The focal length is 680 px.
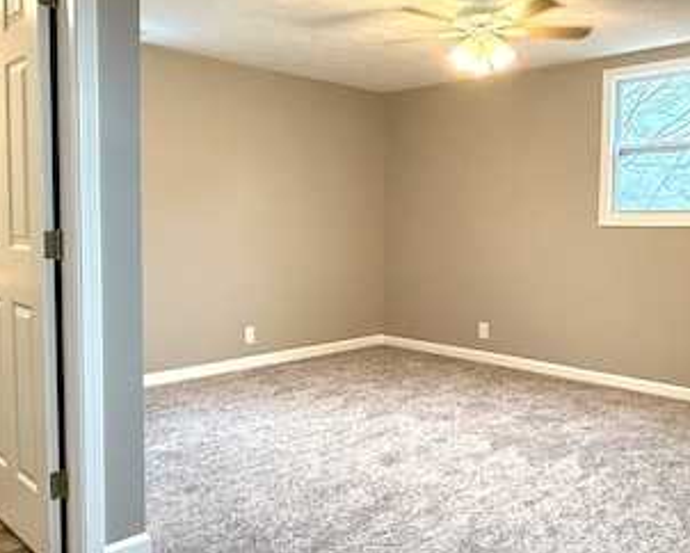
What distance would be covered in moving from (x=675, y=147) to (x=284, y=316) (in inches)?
130

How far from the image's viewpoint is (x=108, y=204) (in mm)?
2338

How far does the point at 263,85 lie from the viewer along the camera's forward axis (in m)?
5.56

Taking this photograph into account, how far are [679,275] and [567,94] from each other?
159cm

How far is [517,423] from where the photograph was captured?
161 inches

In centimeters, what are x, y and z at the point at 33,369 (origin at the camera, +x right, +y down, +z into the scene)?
(-109, 32, 248)

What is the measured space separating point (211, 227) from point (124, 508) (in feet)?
10.2

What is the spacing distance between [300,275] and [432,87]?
204 cm

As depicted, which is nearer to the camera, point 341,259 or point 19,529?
point 19,529

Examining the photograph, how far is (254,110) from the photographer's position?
18.1ft

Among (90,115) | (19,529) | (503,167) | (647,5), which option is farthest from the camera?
(503,167)

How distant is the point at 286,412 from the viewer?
4.36 m

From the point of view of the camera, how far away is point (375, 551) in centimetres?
255

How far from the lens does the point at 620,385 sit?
4.92 m

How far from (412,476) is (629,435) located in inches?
55.9

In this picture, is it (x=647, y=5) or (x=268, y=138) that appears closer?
(x=647, y=5)

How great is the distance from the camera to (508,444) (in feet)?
12.2

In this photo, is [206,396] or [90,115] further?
[206,396]

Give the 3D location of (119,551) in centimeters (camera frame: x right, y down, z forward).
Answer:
(-77, 95, 244)

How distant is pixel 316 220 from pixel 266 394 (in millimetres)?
1816

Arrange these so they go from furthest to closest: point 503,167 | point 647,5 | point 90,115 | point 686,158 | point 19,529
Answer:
point 503,167 → point 686,158 → point 647,5 → point 19,529 → point 90,115

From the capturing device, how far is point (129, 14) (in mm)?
2332

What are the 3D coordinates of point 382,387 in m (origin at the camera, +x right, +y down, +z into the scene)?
(0.29, 0.80, 4.99)
